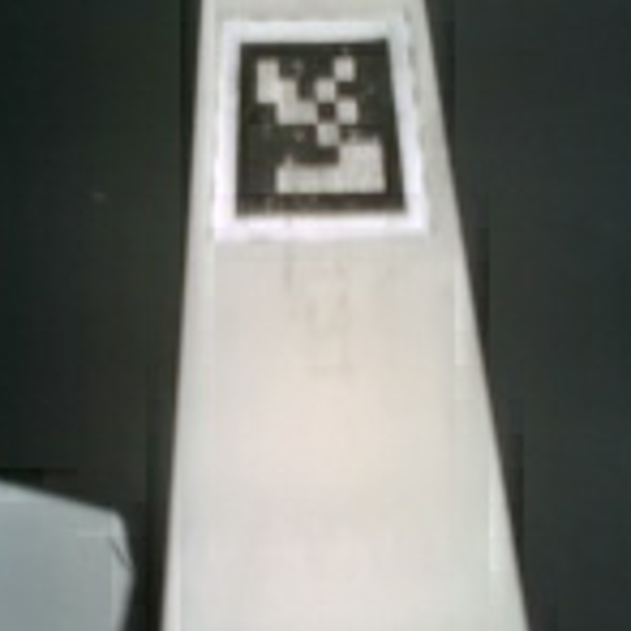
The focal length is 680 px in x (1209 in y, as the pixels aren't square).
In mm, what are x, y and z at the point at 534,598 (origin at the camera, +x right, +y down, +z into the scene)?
(49, 36, 154)

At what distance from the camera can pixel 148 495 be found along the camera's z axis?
0.161 meters

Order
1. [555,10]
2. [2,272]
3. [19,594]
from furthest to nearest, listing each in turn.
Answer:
[555,10] → [2,272] → [19,594]

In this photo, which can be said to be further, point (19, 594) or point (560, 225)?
point (560, 225)

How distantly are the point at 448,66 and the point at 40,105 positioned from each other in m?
0.130

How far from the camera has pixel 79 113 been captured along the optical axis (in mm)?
212

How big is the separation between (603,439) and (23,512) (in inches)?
5.54

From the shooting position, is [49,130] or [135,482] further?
[49,130]

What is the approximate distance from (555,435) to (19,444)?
13.3cm

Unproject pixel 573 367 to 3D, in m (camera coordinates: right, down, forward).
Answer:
(0.066, 0.008, 0.177)

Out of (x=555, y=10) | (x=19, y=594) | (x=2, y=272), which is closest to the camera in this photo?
(x=19, y=594)

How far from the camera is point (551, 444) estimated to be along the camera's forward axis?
0.553 ft

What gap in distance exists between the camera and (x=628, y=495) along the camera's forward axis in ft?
0.537

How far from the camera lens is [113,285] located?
0.186 meters

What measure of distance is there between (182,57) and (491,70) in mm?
99

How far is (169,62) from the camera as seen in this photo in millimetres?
221

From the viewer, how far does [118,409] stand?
0.559 feet

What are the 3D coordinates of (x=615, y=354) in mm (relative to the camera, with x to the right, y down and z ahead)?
(78, 6, 179)

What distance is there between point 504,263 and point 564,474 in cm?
3.9

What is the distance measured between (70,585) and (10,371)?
0.043 meters

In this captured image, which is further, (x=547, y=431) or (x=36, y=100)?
(x=36, y=100)

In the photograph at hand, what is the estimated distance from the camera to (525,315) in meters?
0.183

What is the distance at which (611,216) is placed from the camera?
0.197 metres
